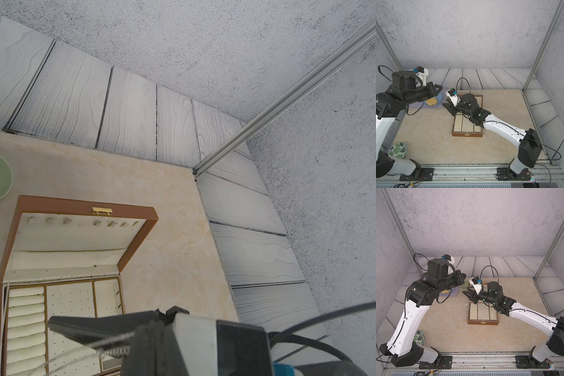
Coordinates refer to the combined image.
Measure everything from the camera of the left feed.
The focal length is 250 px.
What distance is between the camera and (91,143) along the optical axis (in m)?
0.703

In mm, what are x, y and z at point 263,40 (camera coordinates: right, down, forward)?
(168, -322, 630)

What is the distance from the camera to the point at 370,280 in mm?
679

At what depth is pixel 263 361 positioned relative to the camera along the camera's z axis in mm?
124

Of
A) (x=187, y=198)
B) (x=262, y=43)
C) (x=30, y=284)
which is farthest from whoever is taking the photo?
(x=187, y=198)

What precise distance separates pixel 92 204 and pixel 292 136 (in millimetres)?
661

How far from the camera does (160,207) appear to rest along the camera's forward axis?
788 millimetres

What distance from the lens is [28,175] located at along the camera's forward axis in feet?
1.741

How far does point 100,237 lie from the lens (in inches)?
17.48

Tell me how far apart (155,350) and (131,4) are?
1.754ft

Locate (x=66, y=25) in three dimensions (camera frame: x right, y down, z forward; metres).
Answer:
(-0.230, -0.287, 0.445)

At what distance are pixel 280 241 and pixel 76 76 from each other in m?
0.697

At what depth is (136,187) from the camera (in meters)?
0.751

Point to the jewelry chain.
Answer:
(89,346)

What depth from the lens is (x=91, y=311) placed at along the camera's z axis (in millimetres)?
452

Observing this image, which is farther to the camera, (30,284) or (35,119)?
(35,119)

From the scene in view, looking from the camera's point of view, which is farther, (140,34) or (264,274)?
(264,274)
